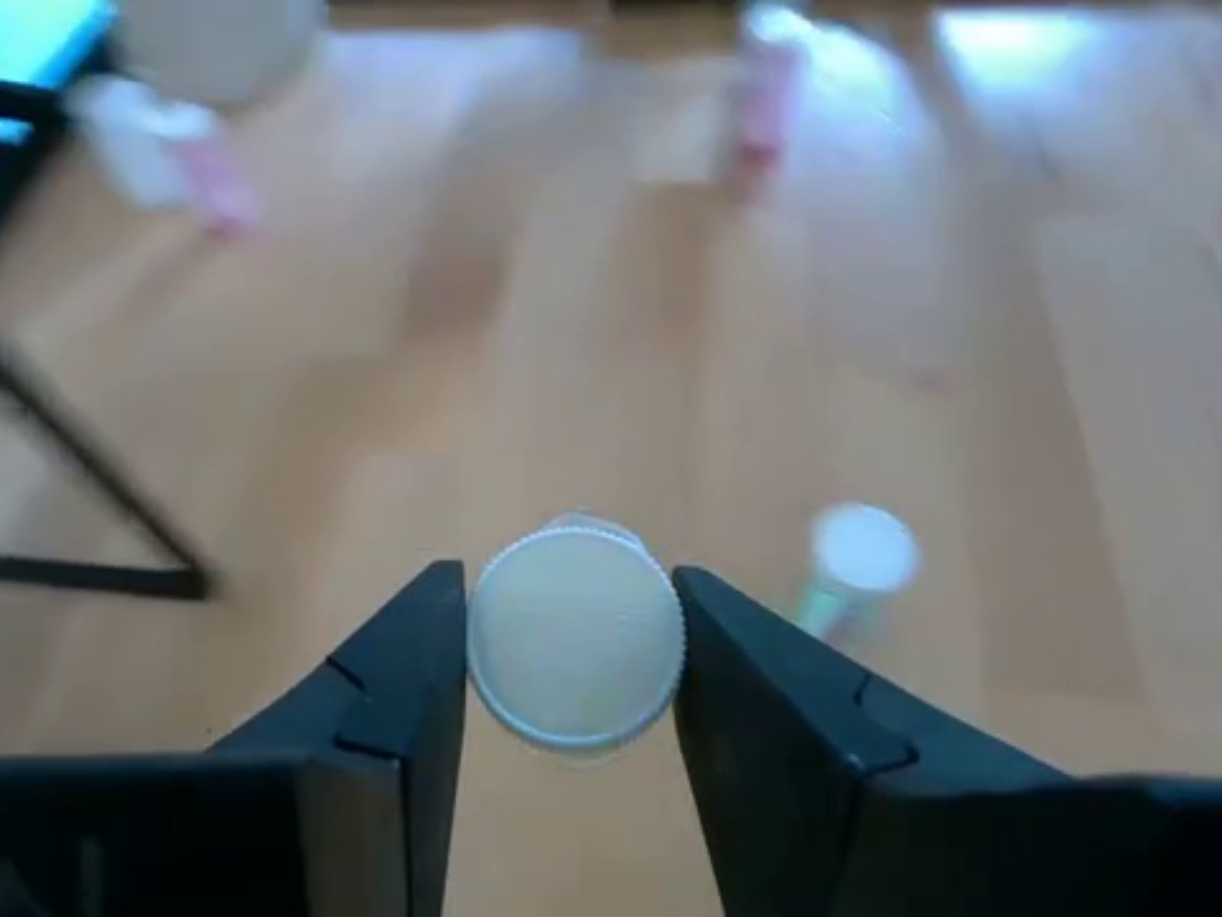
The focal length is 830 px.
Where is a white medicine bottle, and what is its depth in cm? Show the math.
Pixel: (571, 635)
Edges: (512, 543), (637, 732)
Size in the image = sqrt((637 - 512)^2 + (732 - 543)^2) = 227 px
Real size ≈ 2.6 cm
Depth = focal length * real size / size in the image = 830 * 2.6 / 227 = 9.5 cm
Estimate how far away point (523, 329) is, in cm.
37.6
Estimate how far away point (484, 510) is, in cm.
32.6
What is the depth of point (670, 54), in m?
0.481
